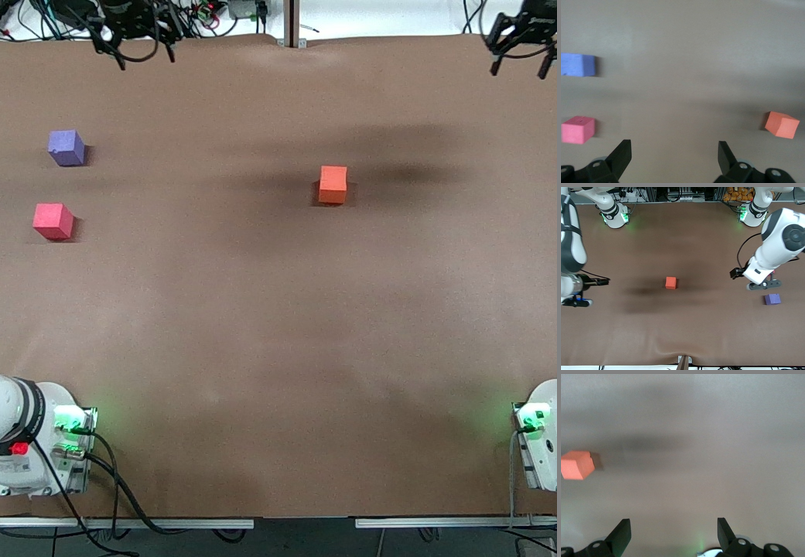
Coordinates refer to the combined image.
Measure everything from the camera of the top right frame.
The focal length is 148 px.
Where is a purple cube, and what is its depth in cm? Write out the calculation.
Position in the image: (578, 65)
Edge pixels: (577, 76), (578, 54)
Size in pixels = √((578 - 577)² + (76 - 54)²) = 22 px
Real size ≈ 6.0 cm
Distance = focal length · real size / size in pixels = 148 · 6.0 / 22 = 40.4 cm
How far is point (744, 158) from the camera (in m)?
0.54
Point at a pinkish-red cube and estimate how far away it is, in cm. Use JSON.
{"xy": [578, 130], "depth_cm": 42.7}
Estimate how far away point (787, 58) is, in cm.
46.6
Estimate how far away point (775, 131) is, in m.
0.46
